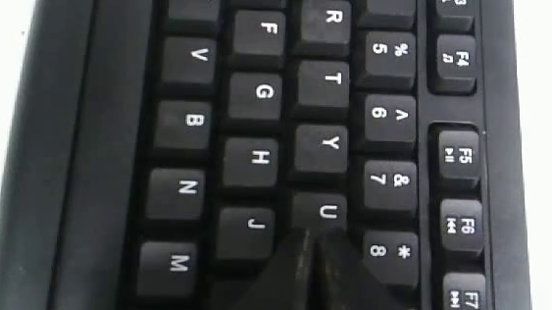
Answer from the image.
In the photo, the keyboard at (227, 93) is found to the left of the gripper.
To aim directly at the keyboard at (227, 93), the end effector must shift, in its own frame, up.
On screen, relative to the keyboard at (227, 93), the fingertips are lower.
